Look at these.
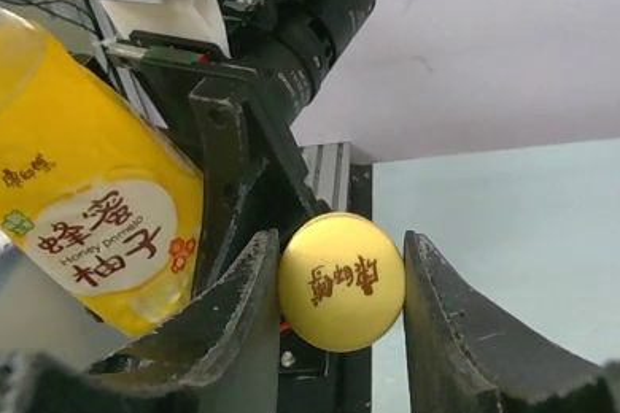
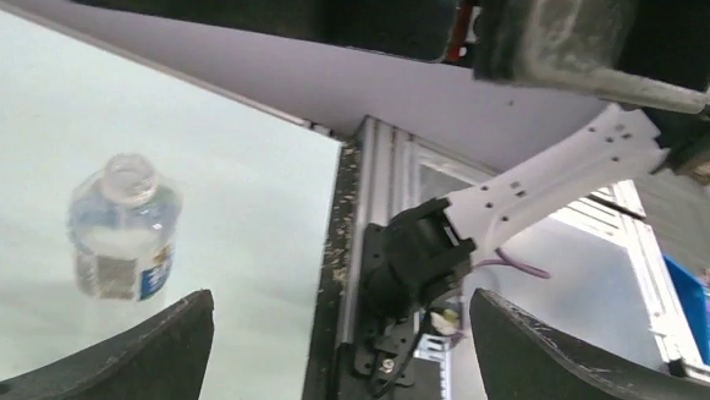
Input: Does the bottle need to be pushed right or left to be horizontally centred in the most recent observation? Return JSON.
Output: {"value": "right"}
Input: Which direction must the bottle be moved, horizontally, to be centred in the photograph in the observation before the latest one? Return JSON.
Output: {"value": "right"}
